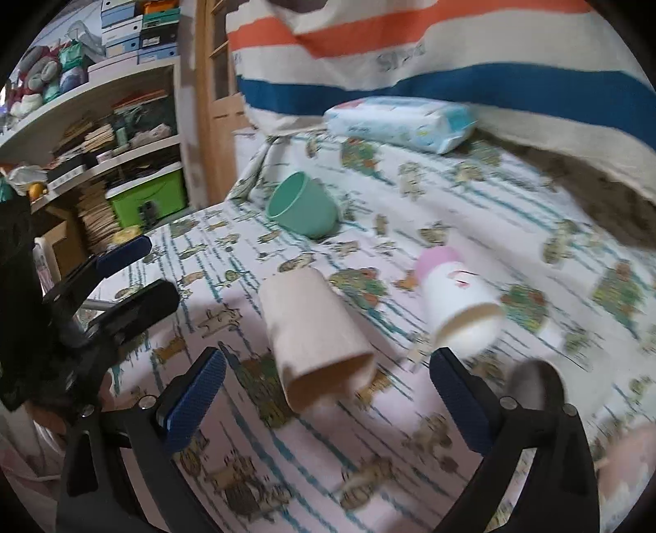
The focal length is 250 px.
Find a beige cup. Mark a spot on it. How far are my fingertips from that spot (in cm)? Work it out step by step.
Where the fingertips would meet: at (330, 346), depth ≈ 12.9 cm
Beige cup: at (324, 358), depth ≈ 15.0 cm
Ahead = object depth - fingertip depth = 15.0 - 12.9 = 2.1 cm
Right of the fingertips ≈ -0.3 cm
Down from the fingertips ≈ 1.4 cm
Total distance = sqrt(ahead^2 + right^2 + down^2) = sqrt(2.1^2 + (-0.3)^2 + 1.4^2) = 2.5 cm
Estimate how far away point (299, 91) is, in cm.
36.1
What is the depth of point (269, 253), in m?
0.367
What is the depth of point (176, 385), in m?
0.074
